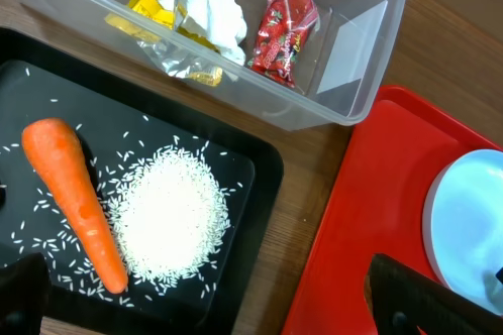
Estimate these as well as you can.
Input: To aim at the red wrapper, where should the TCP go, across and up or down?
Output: 7.8 cm to the right, 4.9 cm up
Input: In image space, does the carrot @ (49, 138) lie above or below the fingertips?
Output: above
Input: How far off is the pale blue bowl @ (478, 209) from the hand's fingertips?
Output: about 44.1 cm
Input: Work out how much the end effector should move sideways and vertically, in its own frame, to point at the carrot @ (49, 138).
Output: 11.9 cm to the left, 2.5 cm down
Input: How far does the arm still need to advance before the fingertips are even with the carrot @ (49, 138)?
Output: about 15.3 cm
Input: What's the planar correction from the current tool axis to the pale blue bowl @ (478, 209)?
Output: 32.4 cm to the right, 16.0 cm down
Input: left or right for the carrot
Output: left
